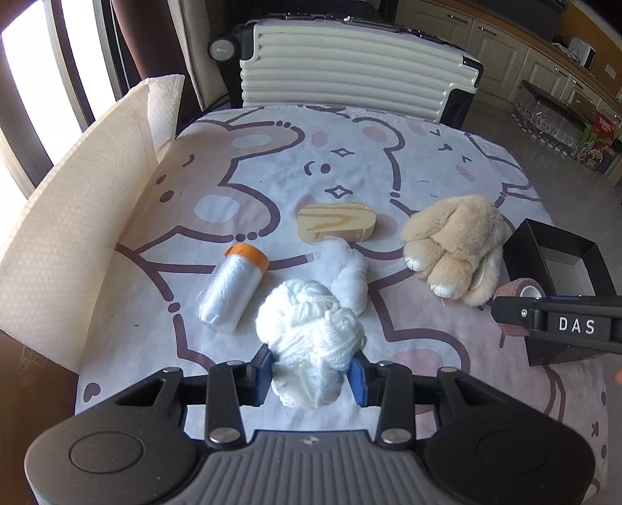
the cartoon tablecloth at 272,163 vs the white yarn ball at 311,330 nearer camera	white yarn ball
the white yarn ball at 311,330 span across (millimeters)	45
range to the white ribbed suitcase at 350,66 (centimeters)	43.1
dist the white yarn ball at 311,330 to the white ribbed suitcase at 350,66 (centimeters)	52.9
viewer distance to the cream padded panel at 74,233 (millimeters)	242
